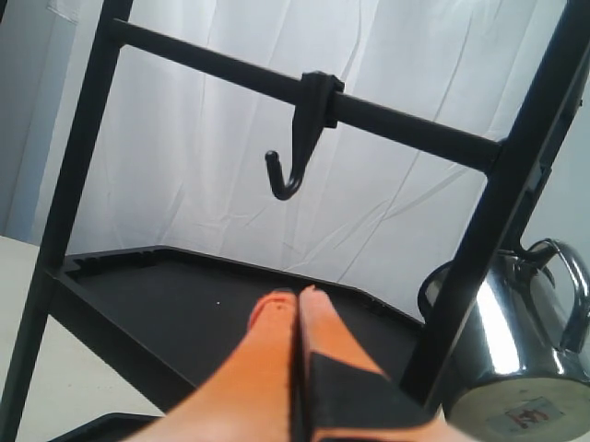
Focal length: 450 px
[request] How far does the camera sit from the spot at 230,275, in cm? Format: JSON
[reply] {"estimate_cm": 39.6}
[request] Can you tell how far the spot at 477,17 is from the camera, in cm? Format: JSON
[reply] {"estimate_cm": 69.2}
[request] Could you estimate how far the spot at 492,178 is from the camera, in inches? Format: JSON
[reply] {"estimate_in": 7.7}
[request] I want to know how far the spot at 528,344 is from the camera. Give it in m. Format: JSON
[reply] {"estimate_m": 0.258}
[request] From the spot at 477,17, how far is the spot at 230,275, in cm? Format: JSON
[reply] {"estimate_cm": 56.0}
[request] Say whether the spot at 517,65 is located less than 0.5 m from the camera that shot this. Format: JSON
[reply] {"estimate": false}
